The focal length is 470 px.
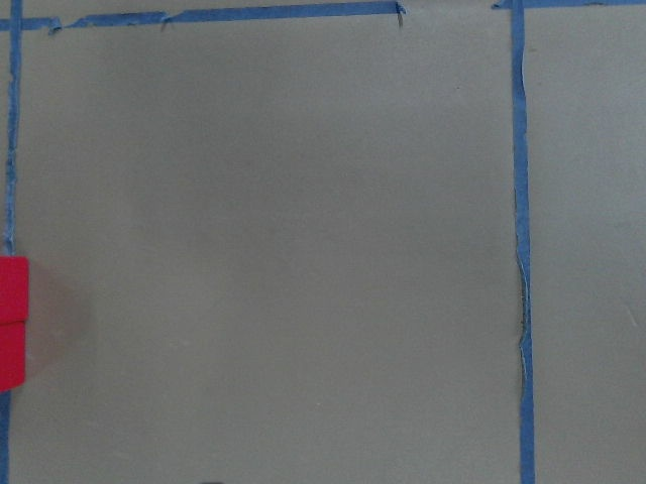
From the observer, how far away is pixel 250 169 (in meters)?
0.360

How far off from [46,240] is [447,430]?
1.114 ft

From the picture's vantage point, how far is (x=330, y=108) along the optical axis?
1.177 feet

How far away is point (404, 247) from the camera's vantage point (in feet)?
1.148

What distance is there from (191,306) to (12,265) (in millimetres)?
137

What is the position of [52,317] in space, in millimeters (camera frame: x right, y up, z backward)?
(-212, -60, -364)

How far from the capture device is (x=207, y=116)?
0.364m

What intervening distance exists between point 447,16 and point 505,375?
0.273 metres

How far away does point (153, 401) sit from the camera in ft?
1.166

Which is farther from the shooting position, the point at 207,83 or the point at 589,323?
the point at 207,83

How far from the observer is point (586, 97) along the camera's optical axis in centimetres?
34.7

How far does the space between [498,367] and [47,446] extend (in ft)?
1.139

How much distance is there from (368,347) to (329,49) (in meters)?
0.230

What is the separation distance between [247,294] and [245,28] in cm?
20.8

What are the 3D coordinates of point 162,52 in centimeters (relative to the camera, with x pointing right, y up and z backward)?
(-12.8, 14.9, -36.9)

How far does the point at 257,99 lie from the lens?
1.189ft

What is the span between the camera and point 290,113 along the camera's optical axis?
1.183 feet

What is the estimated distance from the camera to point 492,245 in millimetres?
346

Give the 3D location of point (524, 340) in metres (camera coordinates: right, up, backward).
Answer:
(0.146, -0.073, -0.341)
